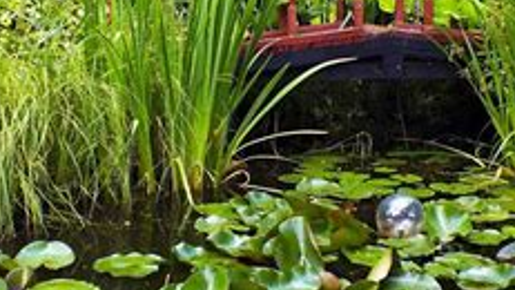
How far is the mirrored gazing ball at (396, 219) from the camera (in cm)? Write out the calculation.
Edges: (374, 215), (424, 215)
Real size ≈ 13.2 cm
Size in the image = 424 - 374 = 50 px
Focal length ≈ 1090 px
Distance = focal length · real size / size in the image = 1090 · 13.2 / 50 = 287.8 cm
